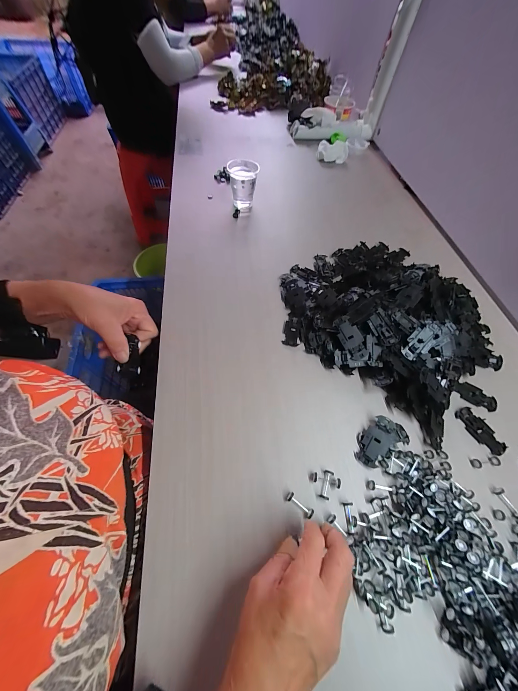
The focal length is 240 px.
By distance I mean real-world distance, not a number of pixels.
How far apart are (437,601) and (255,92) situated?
4.115ft

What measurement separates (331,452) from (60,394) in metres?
0.304

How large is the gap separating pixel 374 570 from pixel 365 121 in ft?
3.477

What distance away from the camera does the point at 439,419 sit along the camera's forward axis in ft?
1.054

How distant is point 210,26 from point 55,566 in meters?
1.815

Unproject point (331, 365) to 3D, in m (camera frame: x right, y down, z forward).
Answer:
(0.107, 0.029, 0.355)

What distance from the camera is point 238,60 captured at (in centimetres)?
98.0

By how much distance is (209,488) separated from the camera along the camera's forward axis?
28.7 cm

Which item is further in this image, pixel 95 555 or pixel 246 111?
pixel 246 111

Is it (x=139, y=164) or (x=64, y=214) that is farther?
(x=64, y=214)

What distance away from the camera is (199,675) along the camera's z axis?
0.679 ft

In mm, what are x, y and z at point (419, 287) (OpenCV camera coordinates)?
(248, -89, 372)

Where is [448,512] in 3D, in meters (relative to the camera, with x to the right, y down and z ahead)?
(0.201, 0.177, 0.256)

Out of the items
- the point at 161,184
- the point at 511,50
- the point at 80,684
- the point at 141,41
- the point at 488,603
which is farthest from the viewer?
the point at 161,184

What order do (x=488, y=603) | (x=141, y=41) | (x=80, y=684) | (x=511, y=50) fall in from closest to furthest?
1. (x=80, y=684)
2. (x=488, y=603)
3. (x=511, y=50)
4. (x=141, y=41)

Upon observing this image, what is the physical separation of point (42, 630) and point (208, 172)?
76.7 cm

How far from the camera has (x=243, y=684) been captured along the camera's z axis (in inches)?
6.41

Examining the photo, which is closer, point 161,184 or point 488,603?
point 488,603

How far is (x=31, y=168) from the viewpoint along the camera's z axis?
5.638 feet

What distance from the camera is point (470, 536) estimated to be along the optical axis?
0.248m

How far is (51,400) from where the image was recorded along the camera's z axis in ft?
0.719

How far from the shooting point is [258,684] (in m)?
0.161

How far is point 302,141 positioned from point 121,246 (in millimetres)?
1209
